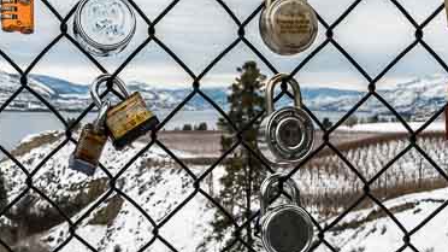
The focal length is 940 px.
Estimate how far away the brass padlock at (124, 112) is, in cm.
72.7
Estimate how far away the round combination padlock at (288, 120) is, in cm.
76.4
